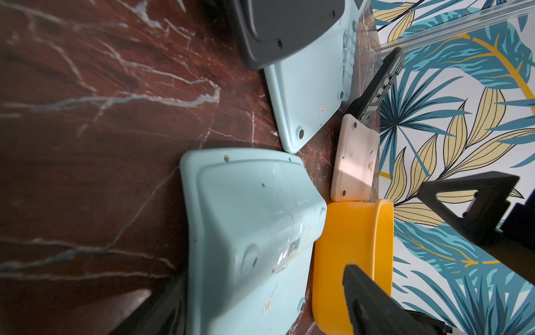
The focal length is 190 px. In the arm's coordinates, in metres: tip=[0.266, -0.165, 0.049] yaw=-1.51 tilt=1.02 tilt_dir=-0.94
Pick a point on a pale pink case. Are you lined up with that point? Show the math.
Pale pink case: at (357, 148)
Going straight down, the gripper lands at: (265, 272)
Error right in the image ~ 0.235 m
Error up in the image ~ 0.079 m
Image right, in the arm's axes = (cos(yaw), sin(yaw)) = (cos(-1.51), sin(-1.51)) = (0.061, -0.998)
Image up, in the arm's axes = (-sin(yaw), cos(yaw)) = (0.998, 0.061)
Move = error right * image right + error up * image up = 0.235 * (0.061, -0.998) + 0.079 * (0.998, 0.061) = (0.093, -0.230) m
New position = tip + move = (0.266, -0.165) + (0.093, -0.230) = (0.359, -0.395) m
Distance to move = sqrt(0.093**2 + (-0.230)**2) = 0.248 m
Lined up (within 0.02 m)? 0.248 >= 0.02, so no
